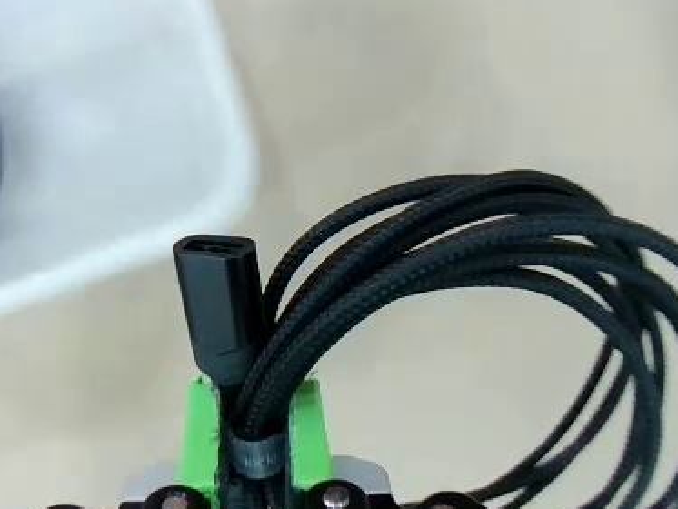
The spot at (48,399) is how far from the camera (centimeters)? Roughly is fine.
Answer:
42 centimeters from the camera.
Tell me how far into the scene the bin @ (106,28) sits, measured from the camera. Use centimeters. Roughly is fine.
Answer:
41 centimeters from the camera.
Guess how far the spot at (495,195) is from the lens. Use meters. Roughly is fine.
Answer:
0.13 meters, roughly.
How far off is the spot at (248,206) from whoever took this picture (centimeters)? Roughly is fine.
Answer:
Approximately 42 centimeters.
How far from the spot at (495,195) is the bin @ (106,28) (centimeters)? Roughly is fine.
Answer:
Around 36 centimeters.
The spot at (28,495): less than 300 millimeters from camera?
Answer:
No.
